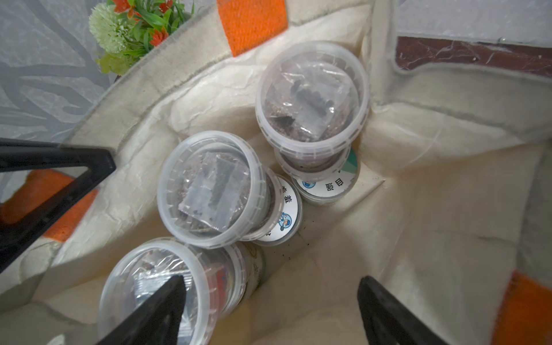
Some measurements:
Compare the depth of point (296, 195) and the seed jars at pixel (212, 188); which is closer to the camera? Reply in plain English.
Looking at point (296, 195) and the seed jars at pixel (212, 188), what sits nearer the lens is the seed jars at pixel (212, 188).

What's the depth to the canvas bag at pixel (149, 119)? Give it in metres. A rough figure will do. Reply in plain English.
The estimated depth of the canvas bag at pixel (149, 119) from the camera is 0.15 m.

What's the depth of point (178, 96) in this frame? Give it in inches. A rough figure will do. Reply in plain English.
From the viewpoint of this photo, point (178, 96) is 6 in away.

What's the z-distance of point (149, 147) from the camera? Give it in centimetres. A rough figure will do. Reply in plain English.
Point (149, 147) has a depth from the camera of 16 cm.

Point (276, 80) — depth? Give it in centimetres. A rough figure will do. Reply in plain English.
Relative to the camera, point (276, 80) sits at a depth of 13 cm.

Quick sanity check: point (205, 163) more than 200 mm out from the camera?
No

